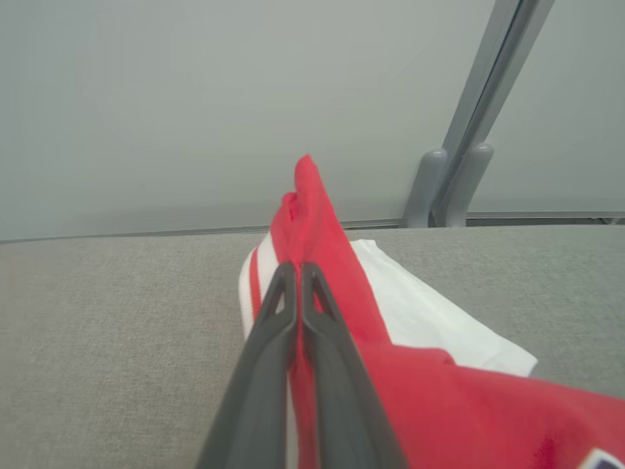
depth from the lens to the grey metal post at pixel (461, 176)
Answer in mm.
Roughly 542 mm
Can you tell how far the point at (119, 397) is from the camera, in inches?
Roughly 6.7 in
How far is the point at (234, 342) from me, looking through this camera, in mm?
Roughly 192 mm
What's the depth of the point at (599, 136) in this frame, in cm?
Roughly 49.0 cm
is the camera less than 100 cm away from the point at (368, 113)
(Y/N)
Y
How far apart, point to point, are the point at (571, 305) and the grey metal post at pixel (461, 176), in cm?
Roughly 37.1 cm
